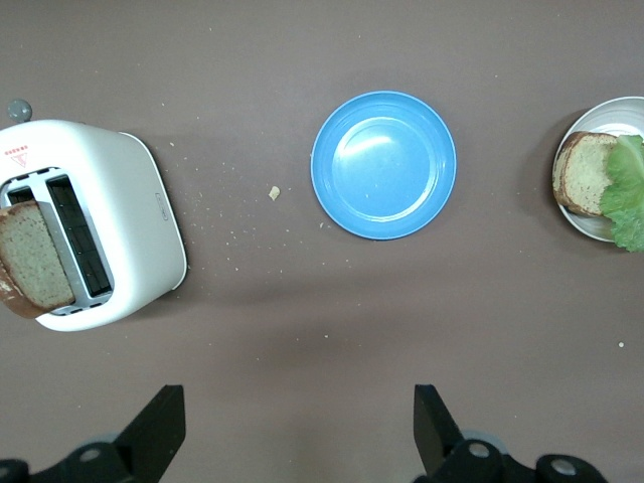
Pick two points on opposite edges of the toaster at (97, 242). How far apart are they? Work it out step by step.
Real size: about 21.2 cm
Opposite edges: (58, 120), (121, 317)
Apparent size = sqrt((121 - 58)^2 + (317 - 120)^2) = 207 px
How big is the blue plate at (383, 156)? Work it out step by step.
Real size: about 19.8 cm
Opposite edges: (383, 92), (383, 238)
Apparent size = 238 - 92 = 146 px
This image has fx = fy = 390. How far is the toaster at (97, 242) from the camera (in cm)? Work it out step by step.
Depth = focal length * real size / apparent size = 390 * 21.2 / 207 = 39.9 cm
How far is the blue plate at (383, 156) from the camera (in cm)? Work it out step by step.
Depth = focal length * real size / apparent size = 390 * 19.8 / 146 = 52.9 cm
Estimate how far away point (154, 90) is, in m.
0.532
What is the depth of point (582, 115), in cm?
54.3
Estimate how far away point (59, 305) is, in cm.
39.0
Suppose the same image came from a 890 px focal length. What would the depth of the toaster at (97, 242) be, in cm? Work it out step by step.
Depth = focal length * real size / apparent size = 890 * 21.2 / 207 = 91.1 cm
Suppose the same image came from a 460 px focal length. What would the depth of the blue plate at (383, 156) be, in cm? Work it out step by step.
Depth = focal length * real size / apparent size = 460 * 19.8 / 146 = 62.4 cm
